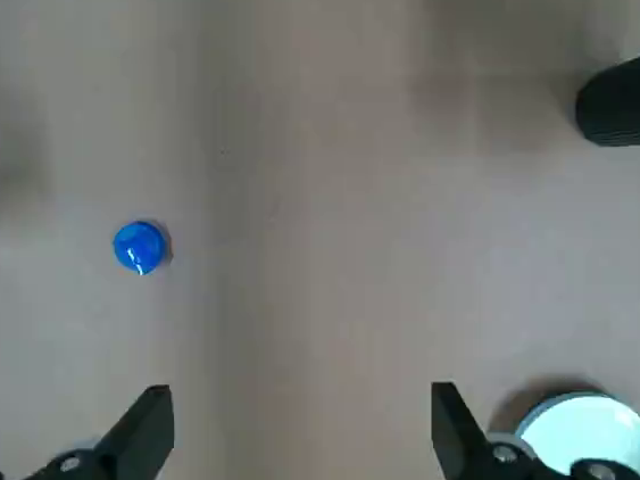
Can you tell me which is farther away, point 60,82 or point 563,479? Point 60,82.
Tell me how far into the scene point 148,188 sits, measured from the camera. 0.572 meters.
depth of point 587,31 0.522 meters.
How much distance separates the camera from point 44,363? 0.612 meters.
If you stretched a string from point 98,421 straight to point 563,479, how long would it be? 0.670 meters.
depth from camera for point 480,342 0.589 meters.
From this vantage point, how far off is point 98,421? 0.622 meters.
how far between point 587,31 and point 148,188 0.583 meters.
